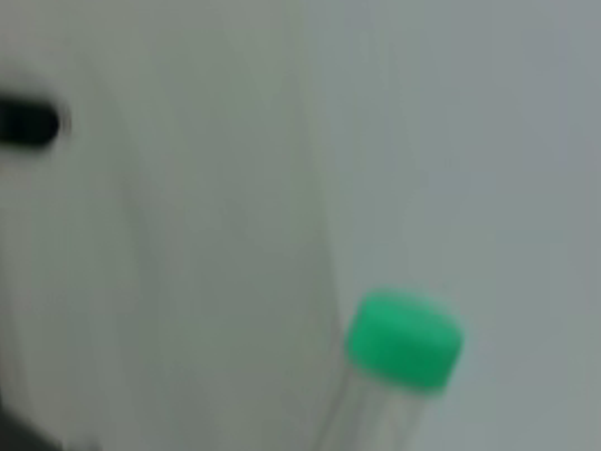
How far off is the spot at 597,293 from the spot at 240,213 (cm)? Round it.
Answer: 58 cm.
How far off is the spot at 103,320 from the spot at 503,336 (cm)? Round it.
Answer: 86 cm.
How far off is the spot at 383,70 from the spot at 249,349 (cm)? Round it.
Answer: 50 cm.
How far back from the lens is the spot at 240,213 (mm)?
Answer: 1236 mm.
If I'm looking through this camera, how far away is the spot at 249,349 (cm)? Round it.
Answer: 127 cm.
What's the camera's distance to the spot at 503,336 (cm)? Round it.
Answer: 77 cm.
